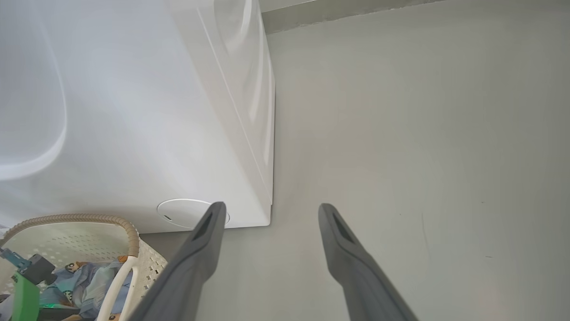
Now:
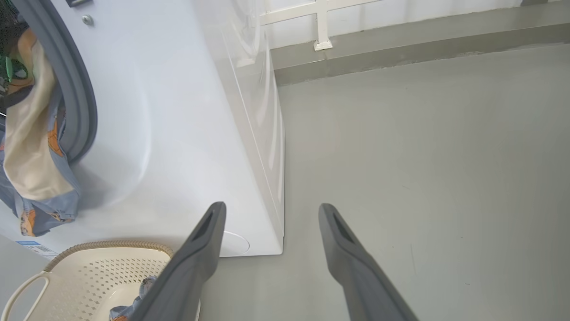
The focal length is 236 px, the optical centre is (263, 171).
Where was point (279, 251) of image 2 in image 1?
[266, 223]
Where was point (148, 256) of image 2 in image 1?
[107, 231]
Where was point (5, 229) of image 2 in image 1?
out of view
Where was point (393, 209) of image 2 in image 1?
[402, 171]
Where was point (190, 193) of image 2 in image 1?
[140, 153]
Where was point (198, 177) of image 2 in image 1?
[143, 127]
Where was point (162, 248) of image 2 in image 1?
[119, 222]
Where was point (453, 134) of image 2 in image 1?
[472, 83]
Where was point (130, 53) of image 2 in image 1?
out of view
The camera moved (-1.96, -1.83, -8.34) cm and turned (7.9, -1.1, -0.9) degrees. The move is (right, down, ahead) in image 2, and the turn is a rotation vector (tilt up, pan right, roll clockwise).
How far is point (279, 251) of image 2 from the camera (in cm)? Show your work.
Same point in image 1: (266, 223)
Lens distortion: small
With the camera's turn undone = (266, 223) rotated by (-7.9, 1.1, 0.9) degrees = (270, 259)
Parallax in x = 270 - 279 = -9 px, too small to triangulate
Depth ≈ 43.4 cm
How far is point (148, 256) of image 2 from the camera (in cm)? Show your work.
Same point in image 1: (107, 231)
Lens distortion: small
With the camera's turn undone = (107, 231) rotated by (-7.9, 1.1, 0.9) degrees = (105, 264)
Parallax in x = 105 - 148 = -43 px
Pixels from centre = 105 - 263 = -158 px
Depth = (focal length × move right - pixels from centre × move ahead) / parallax = (236 × (-1.96) - (-158) × (-8.34)) / (-43) = (-462.56 - 1317.72) / (-43) = -1780.28 / (-43) = 41.4 cm
